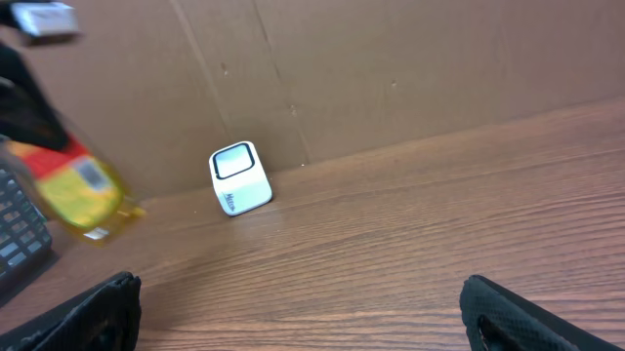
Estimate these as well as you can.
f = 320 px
How far back is the spot at pixel (164, 191) relative to the spot at pixel (398, 175), as seen by the camera? -> by 26.8 centimetres
Between the spot at pixel (150, 241) and the spot at pixel (621, 264), what's closest to the camera? -> Looks like the spot at pixel (621, 264).
the depth at the spot at pixel (330, 97)? -> The camera is 58.9 centimetres from the spot at pixel (330, 97).
How far back from the lens is the spot at pixel (423, 104)? -> Maybe 56.6 centimetres.
What distance separates the spot at pixel (164, 191) from the spot at pixel (423, 104)? -> My estimate is 61.6 centimetres.
